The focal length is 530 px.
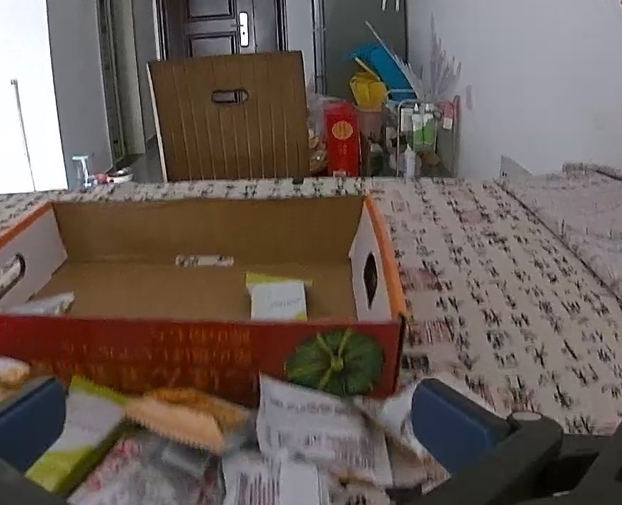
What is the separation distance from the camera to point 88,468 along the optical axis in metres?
0.235

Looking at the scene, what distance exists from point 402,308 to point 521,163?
134.4 cm

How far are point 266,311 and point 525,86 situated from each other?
1.316 m

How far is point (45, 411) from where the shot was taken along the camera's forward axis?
105 mm

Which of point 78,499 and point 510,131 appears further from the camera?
point 510,131

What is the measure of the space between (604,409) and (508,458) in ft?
0.984

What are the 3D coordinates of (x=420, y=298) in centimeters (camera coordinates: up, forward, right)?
(-4.0, 46.0, 9.7)

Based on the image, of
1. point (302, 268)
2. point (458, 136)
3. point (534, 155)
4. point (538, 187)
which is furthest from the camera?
point (458, 136)

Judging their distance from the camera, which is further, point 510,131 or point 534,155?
point 510,131

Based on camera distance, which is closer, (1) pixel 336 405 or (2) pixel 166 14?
(1) pixel 336 405

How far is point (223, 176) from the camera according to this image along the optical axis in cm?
131.1

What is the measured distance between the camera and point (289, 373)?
0.309 m

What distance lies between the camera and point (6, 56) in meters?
2.451

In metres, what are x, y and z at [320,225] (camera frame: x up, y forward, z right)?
(0.026, 0.509, 0.009)

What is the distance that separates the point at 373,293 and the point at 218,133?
38.84 inches

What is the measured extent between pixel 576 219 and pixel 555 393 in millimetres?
356

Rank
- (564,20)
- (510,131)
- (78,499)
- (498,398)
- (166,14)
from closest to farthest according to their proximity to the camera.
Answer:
(78,499), (498,398), (564,20), (510,131), (166,14)

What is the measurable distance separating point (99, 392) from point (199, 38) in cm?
476.3

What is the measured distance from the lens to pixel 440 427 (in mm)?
112

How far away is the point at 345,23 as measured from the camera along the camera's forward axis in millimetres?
2947

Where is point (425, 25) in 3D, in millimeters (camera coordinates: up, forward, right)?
(1158, 2526, 612)

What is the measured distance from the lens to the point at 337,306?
445 mm

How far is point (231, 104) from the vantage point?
1.279m
